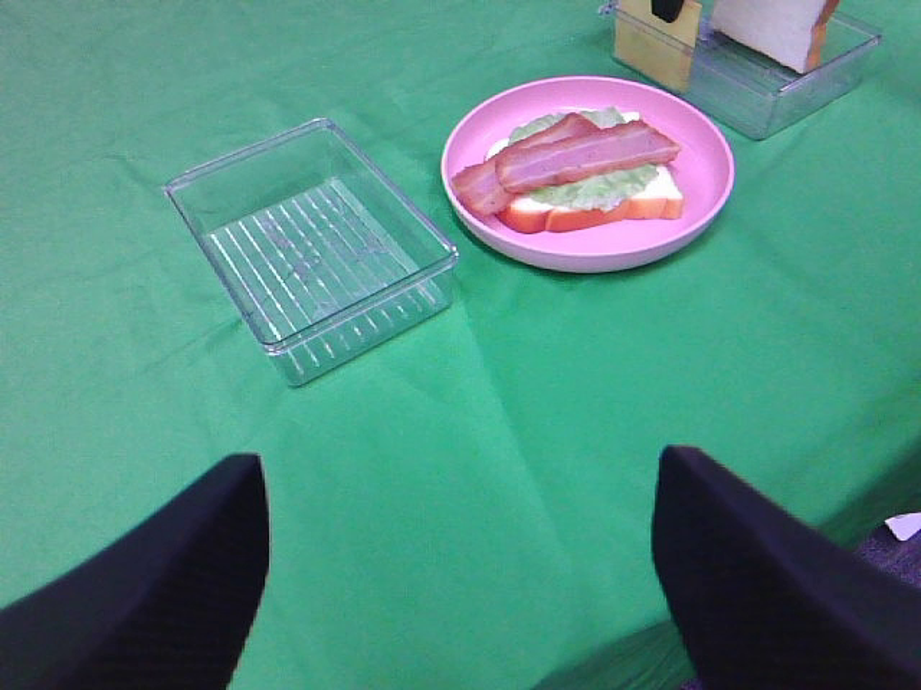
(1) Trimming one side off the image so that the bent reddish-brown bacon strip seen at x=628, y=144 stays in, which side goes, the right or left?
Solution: left
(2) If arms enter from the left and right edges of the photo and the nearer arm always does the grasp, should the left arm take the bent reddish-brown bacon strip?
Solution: no
